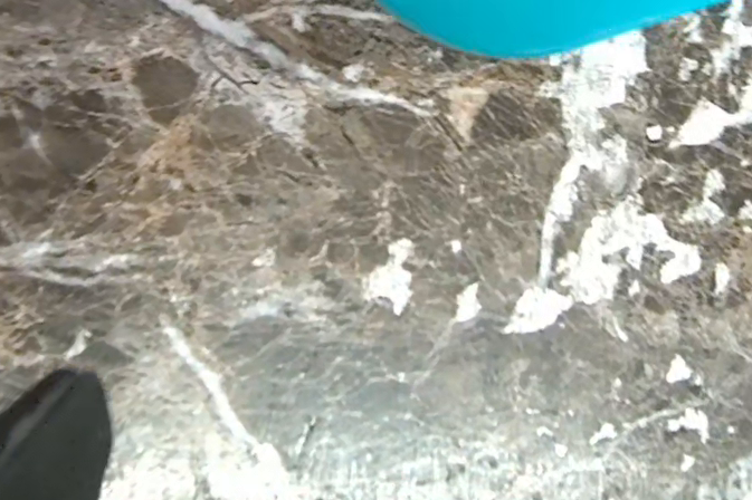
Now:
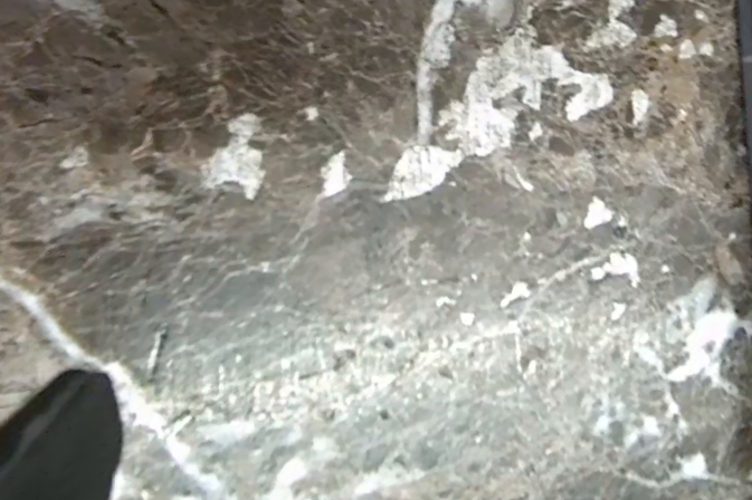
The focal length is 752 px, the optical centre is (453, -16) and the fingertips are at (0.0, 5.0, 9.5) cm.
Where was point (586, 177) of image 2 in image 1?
[672, 335]
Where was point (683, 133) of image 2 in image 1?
out of view
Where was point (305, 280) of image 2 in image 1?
[432, 394]
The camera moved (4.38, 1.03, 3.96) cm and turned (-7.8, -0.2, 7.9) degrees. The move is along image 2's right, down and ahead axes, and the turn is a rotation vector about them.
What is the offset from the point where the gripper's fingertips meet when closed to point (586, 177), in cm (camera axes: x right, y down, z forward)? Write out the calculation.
Same point in image 1: (672, 335)
Lens distortion: small
Corrected for the turn = (672, 335) rotated by (7.8, 0.2, -7.9) degrees = (701, 186)
Parallax in x = 701 - 586 = 115 px
Pixels from centre = 701 - 453 = 248 px
Depth = (focal length × move right - pixels from centre × move ahead) / parallax = (752 × 4.38 - 248 × 3.96) / 115 = (3293.76 - 982.08) / 115 = 2311.68 / 115 = 20.1 cm
Right of the camera ≈ 3.6 cm
Down from the camera ≈ 4.8 cm
Offset = (right, down, depth) - fingertips = (3.6, 4.8, 20.1) - (0.0, 5.0, 9.5) = (3.6, -0.2, 10.6) cm
Between the fingers? no
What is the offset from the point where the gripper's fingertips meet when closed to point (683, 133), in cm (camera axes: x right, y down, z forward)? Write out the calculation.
Same point in image 1: out of view, so can't triangulate
Depth by eye ≈ 21.1 cm
Right of the camera ≈ 6.4 cm
Down from the camera ≈ 3.9 cm
Offset = (right, down, depth) - fingertips = (6.4, 3.9, 21.1) - (0.0, 5.0, 9.5) = (6.4, -1.1, 11.6) cm
Between the fingers? no
